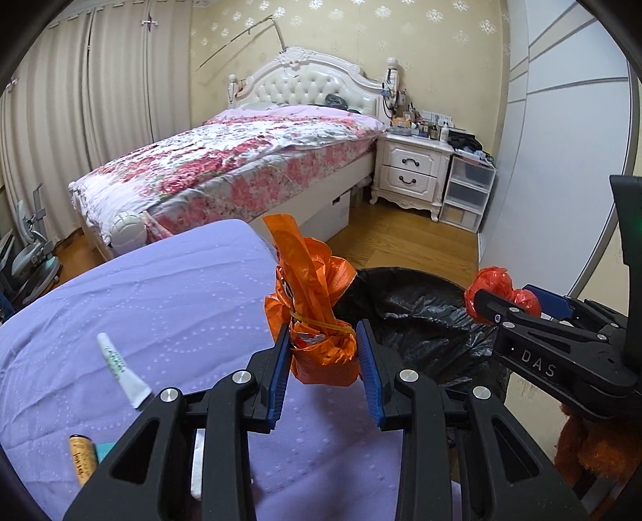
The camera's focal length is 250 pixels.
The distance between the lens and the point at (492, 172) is 1.28 m.
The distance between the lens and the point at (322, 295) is 0.12 m.
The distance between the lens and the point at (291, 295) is 0.12 m.
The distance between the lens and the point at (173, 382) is 0.16 m.
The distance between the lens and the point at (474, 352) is 0.29 m.
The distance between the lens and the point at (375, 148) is 1.60 m.
